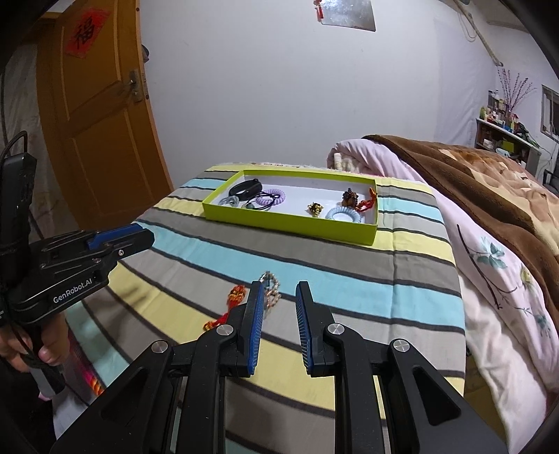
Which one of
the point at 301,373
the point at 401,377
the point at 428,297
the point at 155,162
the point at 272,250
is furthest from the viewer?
the point at 155,162

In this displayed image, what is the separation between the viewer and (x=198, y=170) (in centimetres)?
137.0

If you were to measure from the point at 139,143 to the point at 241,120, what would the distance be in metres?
0.632

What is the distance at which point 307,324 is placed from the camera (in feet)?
0.272

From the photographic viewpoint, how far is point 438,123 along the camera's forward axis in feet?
4.056

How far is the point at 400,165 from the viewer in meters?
0.519

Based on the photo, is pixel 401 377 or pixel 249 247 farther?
pixel 249 247

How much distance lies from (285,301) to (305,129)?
129.9 centimetres

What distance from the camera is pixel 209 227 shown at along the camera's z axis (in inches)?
13.58

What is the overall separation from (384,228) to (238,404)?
29.4 centimetres

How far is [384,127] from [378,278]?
1.483 meters

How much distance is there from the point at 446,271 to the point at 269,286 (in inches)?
9.07

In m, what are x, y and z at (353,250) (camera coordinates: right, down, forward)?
(0.099, 0.021, 0.270)

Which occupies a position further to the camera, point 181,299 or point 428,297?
point 181,299

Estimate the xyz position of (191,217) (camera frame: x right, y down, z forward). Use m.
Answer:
(-0.160, -0.032, 0.378)

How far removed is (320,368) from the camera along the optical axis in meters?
0.064

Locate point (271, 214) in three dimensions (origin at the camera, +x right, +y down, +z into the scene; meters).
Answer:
(-0.009, -0.028, 0.302)

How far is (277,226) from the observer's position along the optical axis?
313 millimetres

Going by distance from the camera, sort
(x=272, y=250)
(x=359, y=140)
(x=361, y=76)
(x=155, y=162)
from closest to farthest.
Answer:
(x=272, y=250), (x=359, y=140), (x=155, y=162), (x=361, y=76)

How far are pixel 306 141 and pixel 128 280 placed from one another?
1.328 m

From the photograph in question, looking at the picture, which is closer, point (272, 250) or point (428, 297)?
point (428, 297)

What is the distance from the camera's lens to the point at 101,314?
209 mm

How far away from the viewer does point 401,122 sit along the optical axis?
1.245 meters
